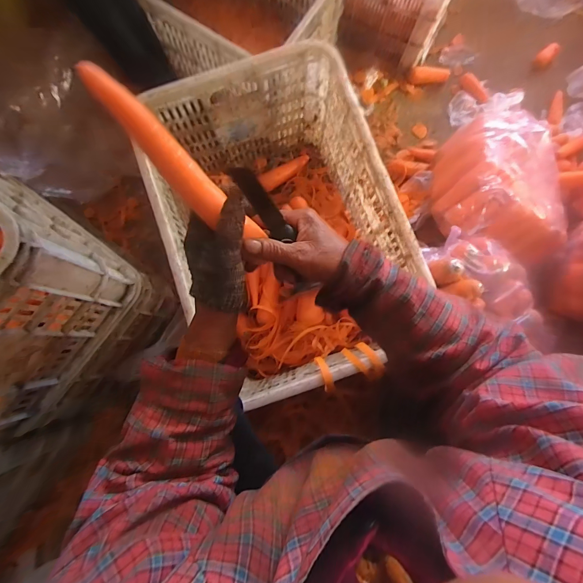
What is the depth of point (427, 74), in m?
0.892
